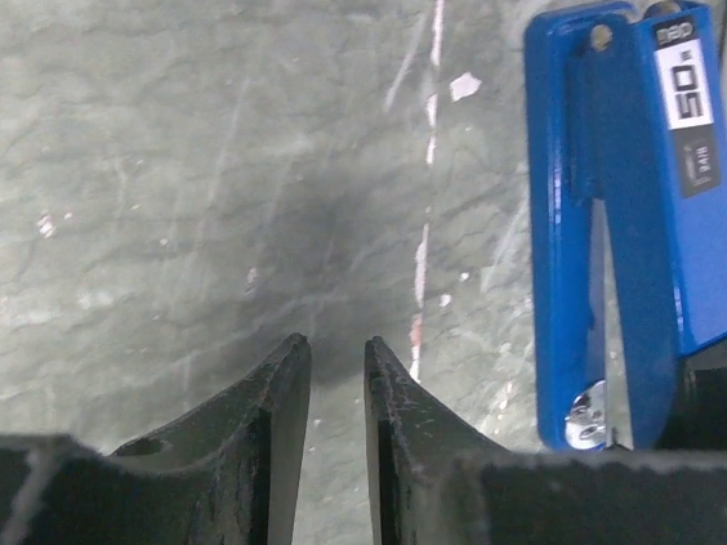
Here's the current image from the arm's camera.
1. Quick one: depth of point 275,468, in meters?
0.093 m
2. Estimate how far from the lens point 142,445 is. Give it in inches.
3.0 in
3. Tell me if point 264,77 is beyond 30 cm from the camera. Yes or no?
no
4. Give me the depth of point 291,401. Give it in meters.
0.117 m
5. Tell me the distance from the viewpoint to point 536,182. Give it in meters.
0.160 m
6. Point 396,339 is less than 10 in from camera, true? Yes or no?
yes
